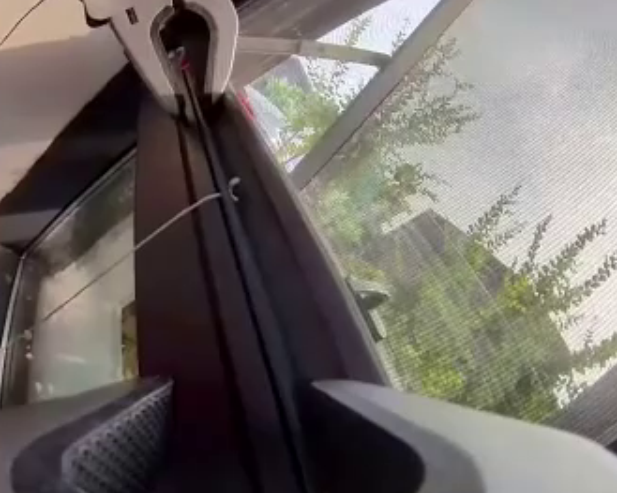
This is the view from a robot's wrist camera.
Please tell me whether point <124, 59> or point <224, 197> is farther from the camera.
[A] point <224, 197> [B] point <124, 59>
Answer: [B] point <124, 59>
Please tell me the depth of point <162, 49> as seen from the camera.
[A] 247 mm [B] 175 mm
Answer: [B] 175 mm
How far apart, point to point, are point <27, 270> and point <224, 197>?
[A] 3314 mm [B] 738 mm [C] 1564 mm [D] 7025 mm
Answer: [B] 738 mm
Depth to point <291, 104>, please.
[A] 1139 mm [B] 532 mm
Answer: [B] 532 mm
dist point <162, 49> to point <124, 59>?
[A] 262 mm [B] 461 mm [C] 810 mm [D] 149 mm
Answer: [A] 262 mm
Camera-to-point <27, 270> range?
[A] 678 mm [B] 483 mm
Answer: [B] 483 mm
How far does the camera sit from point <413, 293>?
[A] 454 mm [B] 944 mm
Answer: [A] 454 mm
